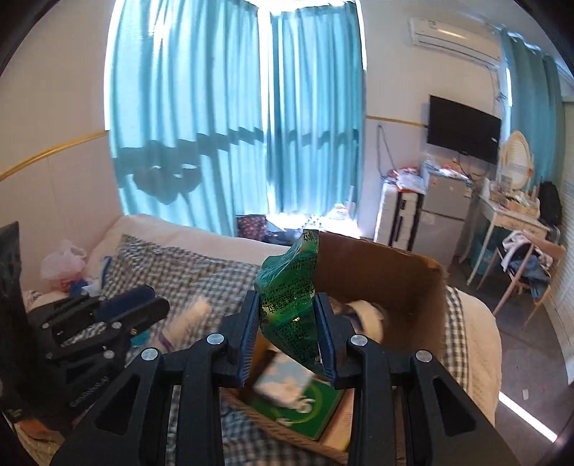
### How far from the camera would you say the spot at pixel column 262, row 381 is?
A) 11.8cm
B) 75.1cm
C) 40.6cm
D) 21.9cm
D

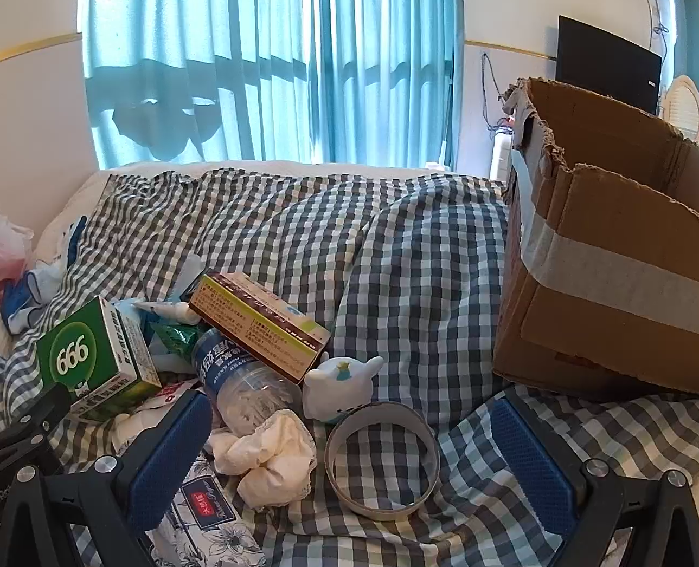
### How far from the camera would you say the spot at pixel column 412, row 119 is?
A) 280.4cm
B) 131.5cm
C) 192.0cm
C

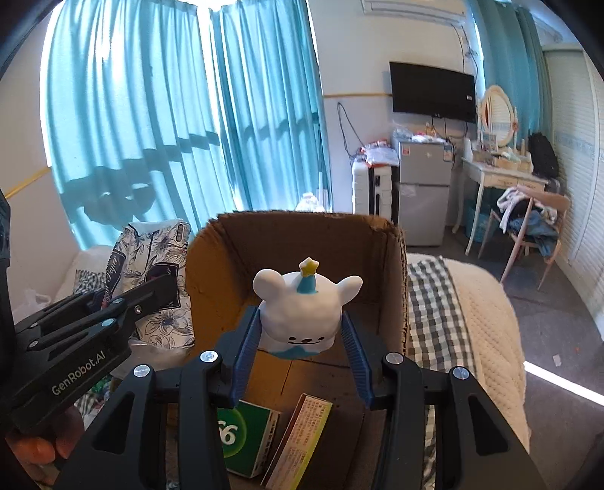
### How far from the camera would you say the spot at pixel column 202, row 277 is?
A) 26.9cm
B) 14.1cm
A

